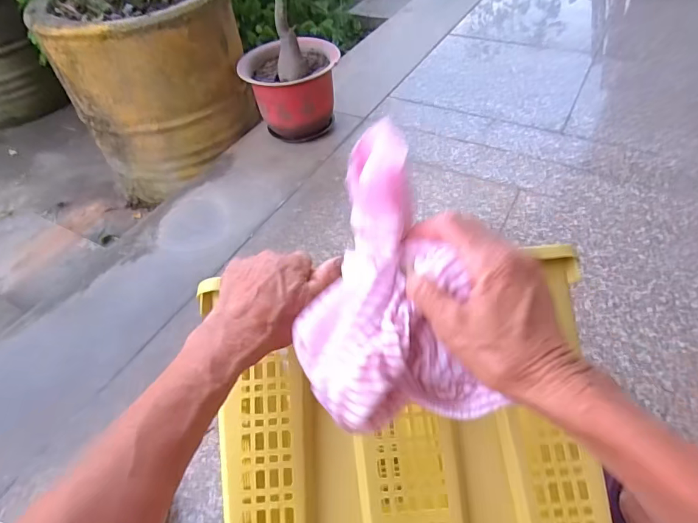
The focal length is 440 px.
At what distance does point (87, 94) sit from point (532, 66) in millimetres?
1575

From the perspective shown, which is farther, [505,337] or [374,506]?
[374,506]

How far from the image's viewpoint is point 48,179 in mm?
1665

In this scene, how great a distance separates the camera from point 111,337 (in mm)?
1008

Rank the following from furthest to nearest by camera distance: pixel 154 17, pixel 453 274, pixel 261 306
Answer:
pixel 154 17, pixel 261 306, pixel 453 274

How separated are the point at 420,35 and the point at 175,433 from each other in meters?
2.16

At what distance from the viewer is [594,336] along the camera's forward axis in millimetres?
898

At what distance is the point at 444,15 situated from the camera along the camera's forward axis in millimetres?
2235

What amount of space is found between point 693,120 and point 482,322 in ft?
5.30

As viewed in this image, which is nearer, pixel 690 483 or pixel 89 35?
pixel 690 483

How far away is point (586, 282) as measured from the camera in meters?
0.99

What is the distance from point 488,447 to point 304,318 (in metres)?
0.20

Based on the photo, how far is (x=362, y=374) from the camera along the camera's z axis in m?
0.27

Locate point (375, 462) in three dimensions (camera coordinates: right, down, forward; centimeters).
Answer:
(2.1, 16.2, 35.8)

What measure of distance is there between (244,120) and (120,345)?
2.853 feet

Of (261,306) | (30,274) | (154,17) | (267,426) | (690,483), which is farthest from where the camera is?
(30,274)

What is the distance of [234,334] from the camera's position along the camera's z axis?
315mm

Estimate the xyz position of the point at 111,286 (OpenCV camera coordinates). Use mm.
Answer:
(-586, 61, 1095)

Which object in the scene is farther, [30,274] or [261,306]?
[30,274]

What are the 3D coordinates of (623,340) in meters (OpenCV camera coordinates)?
(0.545, 0.158, 0.882)

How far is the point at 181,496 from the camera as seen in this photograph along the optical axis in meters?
0.74

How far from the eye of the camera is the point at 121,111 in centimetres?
131.3

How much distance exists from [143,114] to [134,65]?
0.14 m
